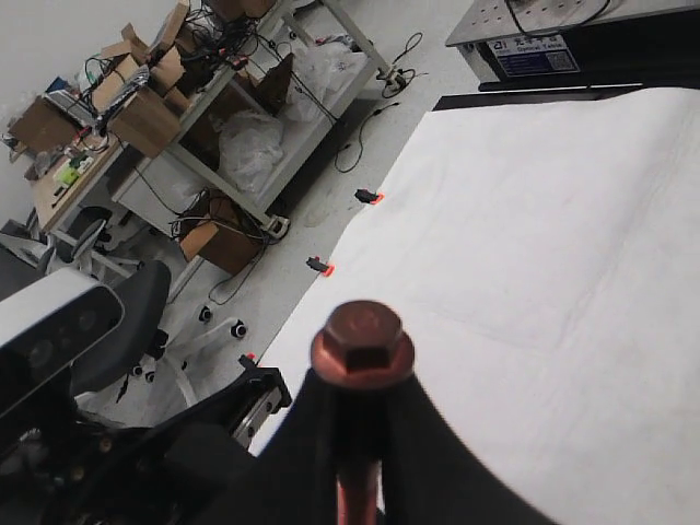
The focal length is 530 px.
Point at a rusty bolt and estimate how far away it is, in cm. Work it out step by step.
Pixel: (363, 349)
Edge pixels: (312, 345), (412, 345)
Size in the image = 412 - 312 = 100 px
Physical size ≈ 2.0 cm
Depth = focal length · physical size / size in the image = 530 · 2.0 / 100 = 10.6 cm
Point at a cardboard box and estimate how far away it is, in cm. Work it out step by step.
Pixel: (144, 123)
Edge pixels: (128, 142), (164, 105)
Size in the image = √((164 - 128)² + (142 - 105)²) = 52 px
Physical size ≈ 21.9 cm
Depth = focal length · physical size / size in the image = 530 · 21.9 / 52 = 223.2 cm
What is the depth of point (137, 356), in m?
2.035
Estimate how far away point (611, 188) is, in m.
0.526
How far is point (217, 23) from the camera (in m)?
2.816
